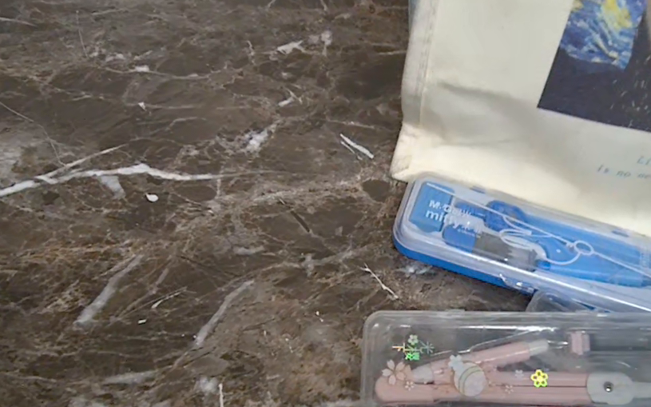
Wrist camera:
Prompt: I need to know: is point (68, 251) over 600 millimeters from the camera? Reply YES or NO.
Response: NO.

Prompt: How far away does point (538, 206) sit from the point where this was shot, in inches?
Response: 11.2

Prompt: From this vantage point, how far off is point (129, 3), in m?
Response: 0.426

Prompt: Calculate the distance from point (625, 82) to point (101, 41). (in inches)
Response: 12.6

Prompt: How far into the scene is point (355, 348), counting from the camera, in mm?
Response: 246

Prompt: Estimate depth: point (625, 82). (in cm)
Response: 23.4

